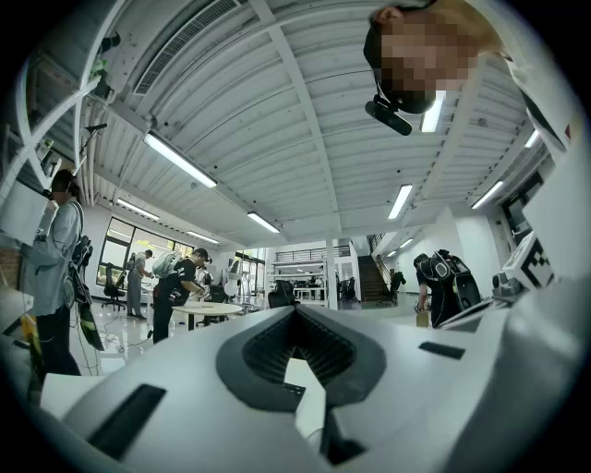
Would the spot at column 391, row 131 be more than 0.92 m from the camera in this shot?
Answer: yes
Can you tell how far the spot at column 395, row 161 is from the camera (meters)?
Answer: approximately 2.05 m
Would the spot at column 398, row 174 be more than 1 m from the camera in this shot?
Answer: yes
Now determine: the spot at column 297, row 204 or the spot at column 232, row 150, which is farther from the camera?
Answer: the spot at column 297, row 204
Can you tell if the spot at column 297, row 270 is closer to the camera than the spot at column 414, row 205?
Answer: no
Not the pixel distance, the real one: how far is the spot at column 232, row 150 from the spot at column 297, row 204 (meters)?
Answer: approximately 1.96 m
